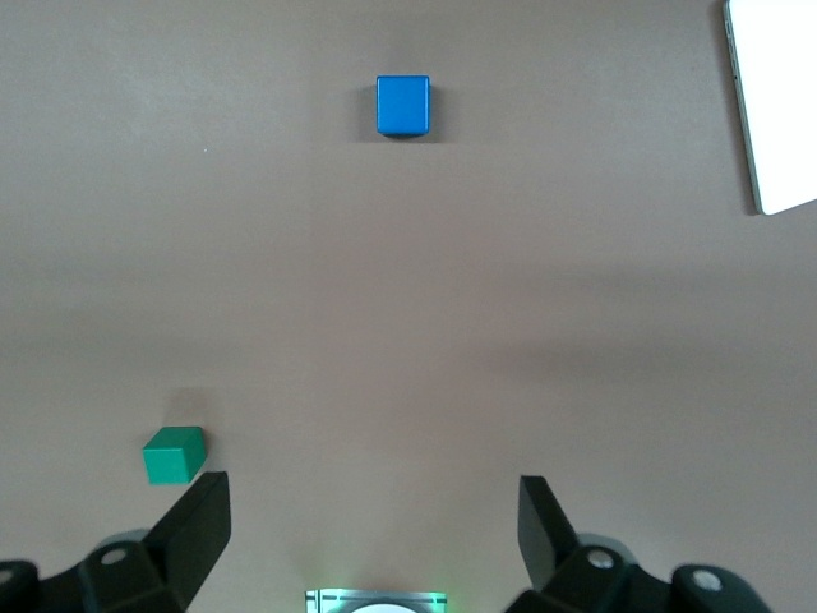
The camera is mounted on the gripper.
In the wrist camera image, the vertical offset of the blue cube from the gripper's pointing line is 211 millimeters up.
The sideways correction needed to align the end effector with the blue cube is 8 millimeters to the right.
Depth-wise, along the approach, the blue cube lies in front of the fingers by 319 millimeters.
